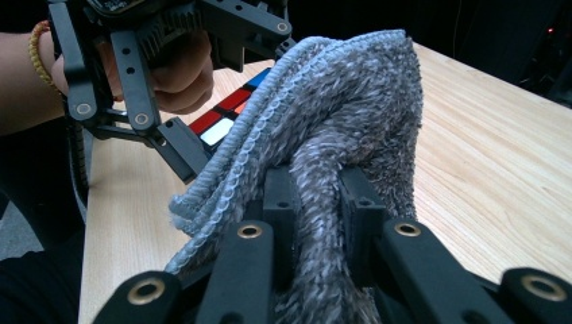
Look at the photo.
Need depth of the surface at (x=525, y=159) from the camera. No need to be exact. 32 centimetres.
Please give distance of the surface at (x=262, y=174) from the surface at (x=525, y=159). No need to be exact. 36 centimetres.
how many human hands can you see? One
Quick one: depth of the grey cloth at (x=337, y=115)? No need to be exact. 10 centimetres.
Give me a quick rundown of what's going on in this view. The gripper at the bottom is pinching a fuzzy cloth over a light wood-look table. A person's hand at the upper left is holding another black gripper mechanism. Part of a puzzle cube shows behind the cloth.
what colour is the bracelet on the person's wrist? Yellowish
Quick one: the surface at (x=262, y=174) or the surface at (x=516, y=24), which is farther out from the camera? The surface at (x=516, y=24).
